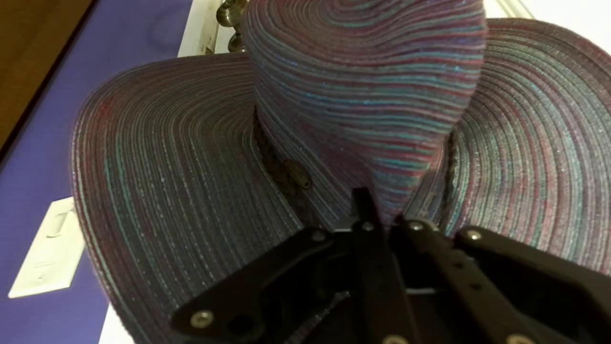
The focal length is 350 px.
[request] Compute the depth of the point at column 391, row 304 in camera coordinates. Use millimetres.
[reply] It's roughly 81 mm from the lens.
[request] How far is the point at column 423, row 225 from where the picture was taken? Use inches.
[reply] It's about 5.0 in away.
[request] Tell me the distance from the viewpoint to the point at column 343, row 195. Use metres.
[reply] Depth: 0.170 m.
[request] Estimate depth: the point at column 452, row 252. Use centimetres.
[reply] 10.4 cm.
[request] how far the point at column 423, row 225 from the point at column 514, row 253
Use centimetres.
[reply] About 2.9 cm.
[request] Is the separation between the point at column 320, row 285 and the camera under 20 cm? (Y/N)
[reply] Y.
